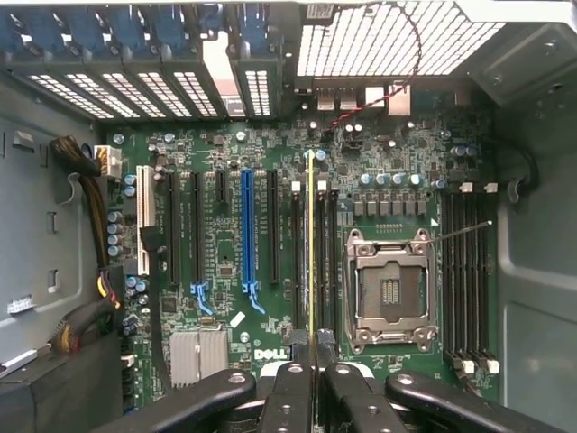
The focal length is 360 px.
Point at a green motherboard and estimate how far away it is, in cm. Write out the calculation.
Pixel: (388, 175)
Edge pixels: (124, 267), (495, 240)
Apparent span = √((495 − 124)² + (267 − 240)²) = 372 px
Physical span ≈ 31.1 cm
Distance = focal length × physical span ÷ apparent span = 360 × 31.1 ÷ 372 = 30.1 cm
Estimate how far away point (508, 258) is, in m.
0.29
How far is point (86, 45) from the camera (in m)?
0.18
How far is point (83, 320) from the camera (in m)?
0.23
